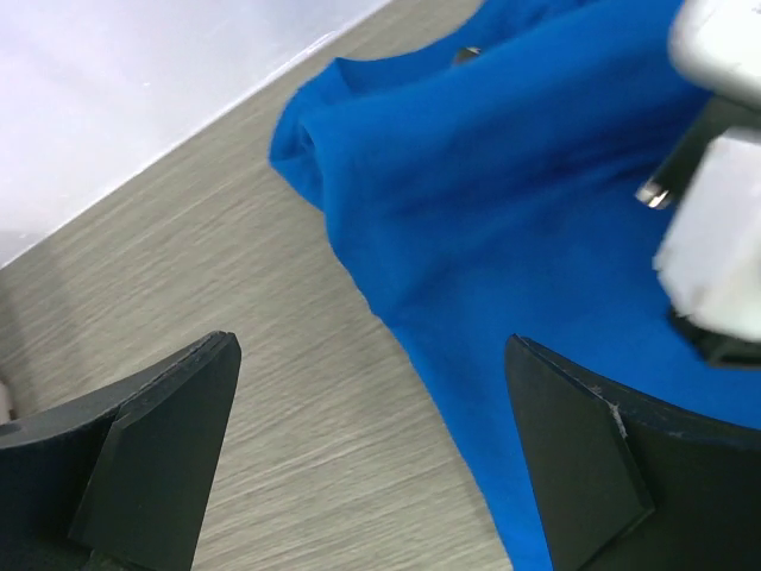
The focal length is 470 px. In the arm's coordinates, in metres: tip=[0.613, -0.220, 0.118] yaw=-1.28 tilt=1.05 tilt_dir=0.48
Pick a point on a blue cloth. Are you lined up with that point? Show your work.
Blue cloth: pixel (473, 184)
Going straight down, the gripper lands at: (428, 349)
Offset right in the image ≈ 0.028 m
Offset up in the image ≈ 0.070 m
Image right, in the arm's axes = (cos(yaw), sin(yaw)) = (cos(-1.28), sin(-1.28)) = (0.287, -0.958)
Image up, in the arm's axes = (-sin(yaw), cos(yaw)) = (0.958, 0.287)
Move = offset right * image right + offset up * image up = 0.028 * (0.287, -0.958) + 0.070 * (0.958, 0.287) = (0.075, -0.007) m
Target = tip + move = (0.613, -0.220) + (0.075, -0.007) = (0.688, -0.227) m
Distance to move = sqrt(0.075^2 + (-0.007)^2) = 0.075 m
Lined up (within 0.02 m)? 0.075 >= 0.02, so no
